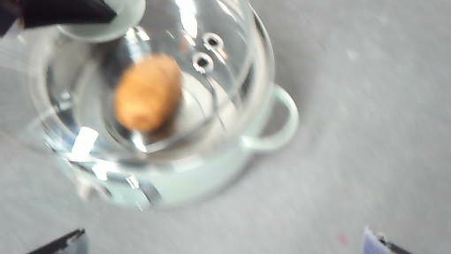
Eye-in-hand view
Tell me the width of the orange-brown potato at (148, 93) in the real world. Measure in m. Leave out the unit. 0.067
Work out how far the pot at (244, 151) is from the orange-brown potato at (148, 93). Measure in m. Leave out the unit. 0.116
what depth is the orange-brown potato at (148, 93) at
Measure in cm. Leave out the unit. 40.9
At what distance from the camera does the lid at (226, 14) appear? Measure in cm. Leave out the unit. 42.9
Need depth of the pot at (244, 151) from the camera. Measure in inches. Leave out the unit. 16.2
